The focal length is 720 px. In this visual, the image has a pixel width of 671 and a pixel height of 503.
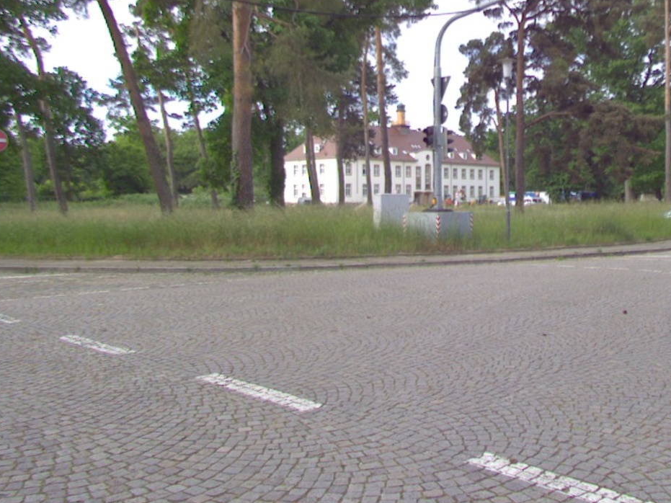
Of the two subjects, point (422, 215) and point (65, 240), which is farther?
point (422, 215)

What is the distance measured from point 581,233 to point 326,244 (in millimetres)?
8319

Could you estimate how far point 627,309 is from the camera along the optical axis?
9.74m

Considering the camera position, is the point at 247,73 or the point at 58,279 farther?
the point at 247,73

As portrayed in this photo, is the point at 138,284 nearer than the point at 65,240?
Yes

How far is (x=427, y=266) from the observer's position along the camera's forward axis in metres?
17.6

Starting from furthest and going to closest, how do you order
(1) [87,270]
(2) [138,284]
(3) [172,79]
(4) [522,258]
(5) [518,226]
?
1. (3) [172,79]
2. (5) [518,226]
3. (4) [522,258]
4. (1) [87,270]
5. (2) [138,284]

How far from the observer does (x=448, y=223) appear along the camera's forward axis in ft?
64.3

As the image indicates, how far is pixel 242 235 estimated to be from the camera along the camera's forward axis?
64.4 ft

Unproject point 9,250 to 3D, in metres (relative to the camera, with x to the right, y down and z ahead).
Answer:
(-8.39, -0.10, 20.59)

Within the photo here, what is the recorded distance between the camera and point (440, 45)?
20.0 meters

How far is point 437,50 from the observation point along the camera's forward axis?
20.0 meters

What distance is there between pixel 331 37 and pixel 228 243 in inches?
432

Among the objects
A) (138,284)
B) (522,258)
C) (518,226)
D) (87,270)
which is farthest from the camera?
(518,226)

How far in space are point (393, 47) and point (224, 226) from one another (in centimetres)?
4294

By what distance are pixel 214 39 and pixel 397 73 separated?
39486 mm

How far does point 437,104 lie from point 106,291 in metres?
10.4

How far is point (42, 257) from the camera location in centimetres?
1982

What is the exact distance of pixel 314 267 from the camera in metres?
17.6

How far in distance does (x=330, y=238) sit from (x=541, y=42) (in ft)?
61.1

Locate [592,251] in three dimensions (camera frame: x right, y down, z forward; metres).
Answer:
(7.73, 0.06, 20.81)

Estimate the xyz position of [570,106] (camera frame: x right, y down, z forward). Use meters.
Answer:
(11.47, -6.86, 33.53)

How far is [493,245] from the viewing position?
19968mm
